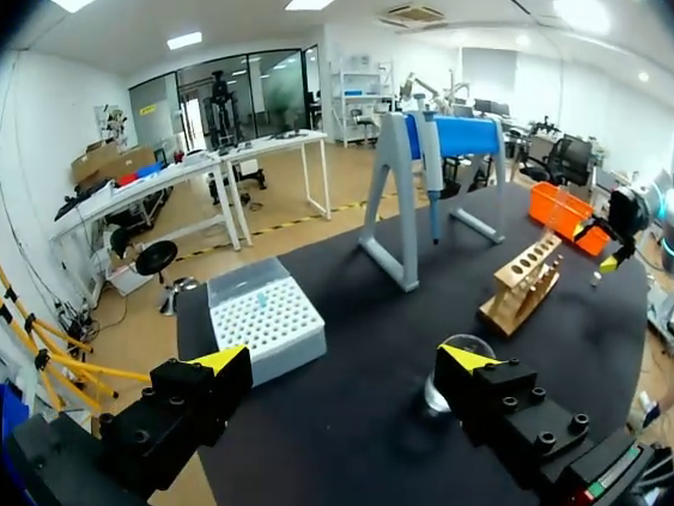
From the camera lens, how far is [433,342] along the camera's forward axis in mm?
328

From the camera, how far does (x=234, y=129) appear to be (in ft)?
8.766

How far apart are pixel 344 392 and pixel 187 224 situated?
2713 millimetres

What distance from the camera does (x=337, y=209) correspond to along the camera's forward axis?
7.667 feet

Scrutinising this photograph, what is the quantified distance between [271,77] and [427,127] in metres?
5.820

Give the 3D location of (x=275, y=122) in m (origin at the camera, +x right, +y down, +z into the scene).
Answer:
(-1.395, -2.967, 5.127)

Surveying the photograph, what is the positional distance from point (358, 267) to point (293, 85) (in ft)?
19.275

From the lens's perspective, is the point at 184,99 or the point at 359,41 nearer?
the point at 359,41

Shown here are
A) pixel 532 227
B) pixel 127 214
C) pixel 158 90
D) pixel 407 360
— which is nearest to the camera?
pixel 407 360

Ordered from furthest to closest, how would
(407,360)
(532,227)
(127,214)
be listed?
(127,214)
(532,227)
(407,360)

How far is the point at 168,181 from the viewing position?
4.382ft

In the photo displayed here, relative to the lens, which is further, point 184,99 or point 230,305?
point 184,99

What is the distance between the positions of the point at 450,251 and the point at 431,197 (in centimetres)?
18.6

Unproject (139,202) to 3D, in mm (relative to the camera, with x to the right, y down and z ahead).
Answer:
(-2186, -564, 2149)

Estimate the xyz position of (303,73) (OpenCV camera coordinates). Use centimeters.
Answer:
(-78.1, -408.8, 470.3)

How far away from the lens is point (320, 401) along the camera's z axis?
0.271 metres

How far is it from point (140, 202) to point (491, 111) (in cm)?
646.4

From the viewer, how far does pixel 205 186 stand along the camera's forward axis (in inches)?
131.46

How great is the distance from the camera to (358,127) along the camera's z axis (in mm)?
4334

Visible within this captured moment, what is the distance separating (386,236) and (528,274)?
31.3 cm

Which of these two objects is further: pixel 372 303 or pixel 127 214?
pixel 127 214

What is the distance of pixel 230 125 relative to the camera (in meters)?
2.621

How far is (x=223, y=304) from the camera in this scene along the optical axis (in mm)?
321
